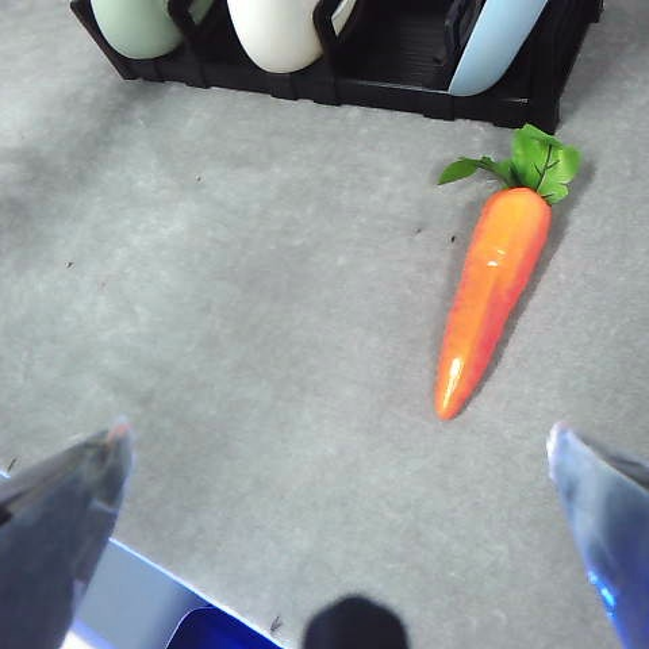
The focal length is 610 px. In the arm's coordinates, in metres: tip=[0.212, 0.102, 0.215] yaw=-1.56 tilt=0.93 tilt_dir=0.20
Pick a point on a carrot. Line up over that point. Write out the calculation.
Carrot: at (491, 290)
Spot straight below the gripper: (441, 579)
Error right in the picture ≈ 0.042 m
Error up in the picture ≈ 0.146 m
Picture right, in the arm's axes = (cos(yaw), sin(yaw)) = (cos(-1.56), sin(-1.56)) = (0.011, -1.000)
Picture up, in the arm's axes = (-sin(yaw), cos(yaw)) = (1.000, 0.011)
Move = error right × picture right + error up × picture up = 0.042 × (0.011, -1.000) + 0.146 × (1.000, 0.011) = (0.146, -0.040) m
Target = tip + move = (0.212, 0.102) + (0.146, -0.040) = (0.358, 0.062) m
Distance to move = √(0.146² + (-0.040)²) = 0.151 m
Lined up already (within 0.02 m)? 0.151 ≥ 0.02, so no
